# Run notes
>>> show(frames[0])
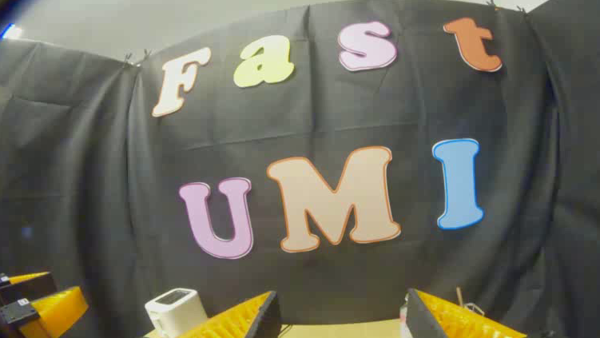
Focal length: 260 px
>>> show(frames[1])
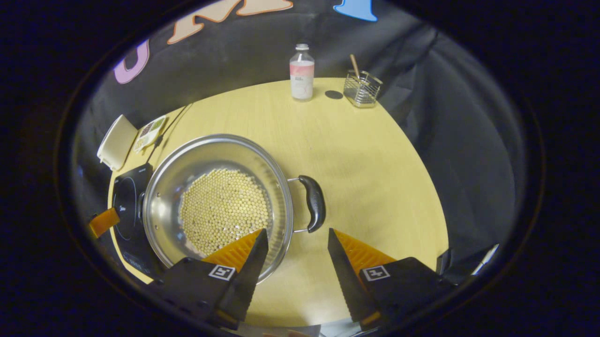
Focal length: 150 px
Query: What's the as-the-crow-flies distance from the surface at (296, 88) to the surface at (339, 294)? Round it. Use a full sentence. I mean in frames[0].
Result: The estimated distance from the surface at (339, 294) to the surface at (296, 88) is 81 cm.
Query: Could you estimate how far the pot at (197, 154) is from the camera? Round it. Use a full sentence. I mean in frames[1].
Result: The photo places the pot at (197, 154) at a depth of 24 cm.
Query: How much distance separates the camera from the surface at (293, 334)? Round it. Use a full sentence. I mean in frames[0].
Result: The photo places the surface at (293, 334) at a depth of 68 cm.
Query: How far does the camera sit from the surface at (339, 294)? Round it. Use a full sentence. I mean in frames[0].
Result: The surface at (339, 294) appears at a camera distance of 75 cm.
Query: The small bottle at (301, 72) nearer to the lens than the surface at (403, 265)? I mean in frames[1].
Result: nope
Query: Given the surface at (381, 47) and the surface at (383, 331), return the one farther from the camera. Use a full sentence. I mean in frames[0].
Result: When the surface at (381, 47) and the surface at (383, 331) are compared by camera distance, the farther is the surface at (381, 47).
